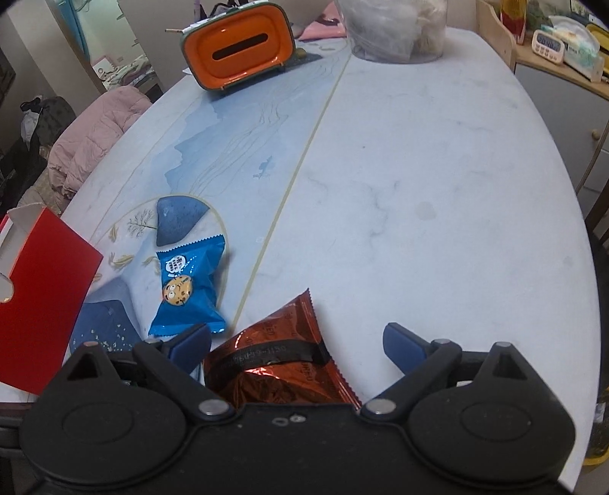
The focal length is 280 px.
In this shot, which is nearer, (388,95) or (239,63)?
(388,95)

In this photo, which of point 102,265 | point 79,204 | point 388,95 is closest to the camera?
point 102,265

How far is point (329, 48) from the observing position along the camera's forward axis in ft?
1.556

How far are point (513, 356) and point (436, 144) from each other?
255mm

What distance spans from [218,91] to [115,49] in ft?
12.809

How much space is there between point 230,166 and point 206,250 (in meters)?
0.138

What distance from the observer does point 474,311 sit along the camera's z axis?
0.561 ft

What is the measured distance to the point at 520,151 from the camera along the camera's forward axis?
22.8cm

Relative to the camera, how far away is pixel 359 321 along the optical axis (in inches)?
7.51

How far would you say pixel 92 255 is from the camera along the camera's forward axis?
11.15 inches

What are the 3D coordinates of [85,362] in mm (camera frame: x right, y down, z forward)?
(-69, 34, 68)

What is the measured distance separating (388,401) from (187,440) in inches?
1.79

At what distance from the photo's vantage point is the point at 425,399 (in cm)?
5.6

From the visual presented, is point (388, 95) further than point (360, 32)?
No

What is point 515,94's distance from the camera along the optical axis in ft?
0.923

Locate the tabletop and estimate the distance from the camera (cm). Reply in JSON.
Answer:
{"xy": [419, 190], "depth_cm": 23.4}

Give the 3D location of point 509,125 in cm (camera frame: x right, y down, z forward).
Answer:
(26.5, -16.8, 25.1)

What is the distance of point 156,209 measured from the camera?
12.41 inches
